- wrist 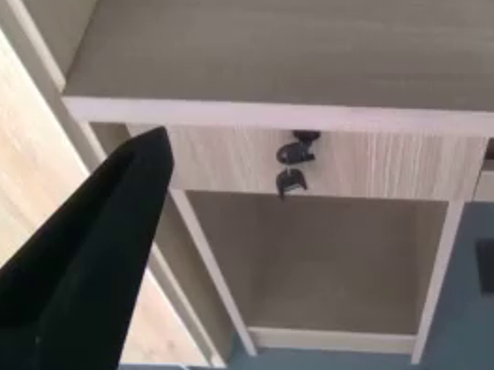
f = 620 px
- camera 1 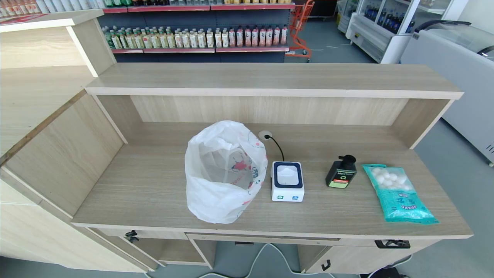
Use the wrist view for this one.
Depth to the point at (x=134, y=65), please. about 19.2 inches
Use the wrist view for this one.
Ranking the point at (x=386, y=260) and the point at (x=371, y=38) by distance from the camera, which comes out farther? the point at (x=386, y=260)
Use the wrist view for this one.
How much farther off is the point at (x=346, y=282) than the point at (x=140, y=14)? about 17.9 inches
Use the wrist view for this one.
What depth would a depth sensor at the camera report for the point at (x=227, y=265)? about 31.9 inches
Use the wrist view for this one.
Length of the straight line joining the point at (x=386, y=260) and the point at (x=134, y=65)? about 24.4 inches
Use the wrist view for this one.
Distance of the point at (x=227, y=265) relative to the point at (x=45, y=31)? about 16.8 inches
